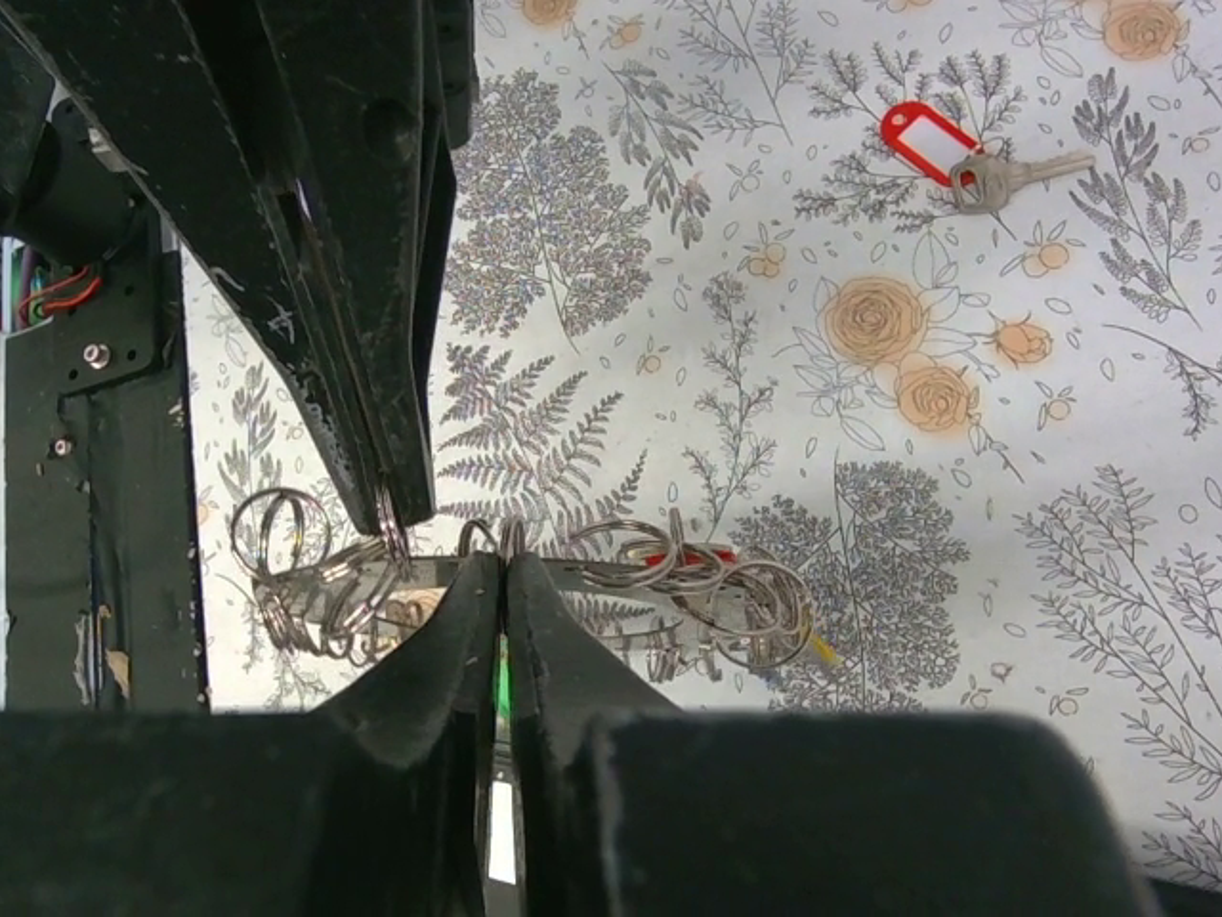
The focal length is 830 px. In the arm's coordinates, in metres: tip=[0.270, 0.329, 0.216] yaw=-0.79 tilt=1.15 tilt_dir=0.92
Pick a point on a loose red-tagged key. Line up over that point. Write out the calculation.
Loose red-tagged key: at (934, 138)
Spot straight below the gripper: (657, 633)
Error right in the picture ≈ 0.128 m
Error up in the picture ≈ 0.205 m
Picture right, in the arm's axes = (cos(yaw), sin(yaw)) = (cos(-0.79), sin(-0.79)) = (0.704, -0.710)
Picture up, in the arm's axes = (-sin(yaw), cos(yaw)) = (0.710, 0.704)
Move = error right · picture right + error up · picture up = 0.128 · (0.704, -0.710) + 0.205 · (0.710, 0.704) = (0.236, 0.053) m
Goal = tip + move = (0.270, 0.329) + (0.236, 0.053) = (0.506, 0.382) m
Length of the move = √(0.236² + 0.053²) = 0.242 m
Lined up already (within 0.02 m)? 0.242 ≥ 0.02, so no
